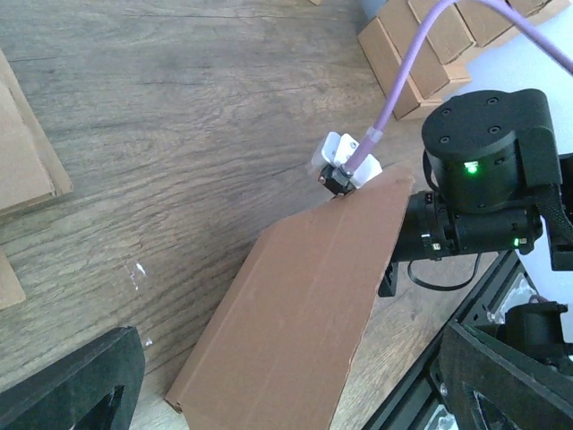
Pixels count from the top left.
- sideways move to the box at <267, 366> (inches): left by 0.6
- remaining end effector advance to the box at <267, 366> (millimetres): 78
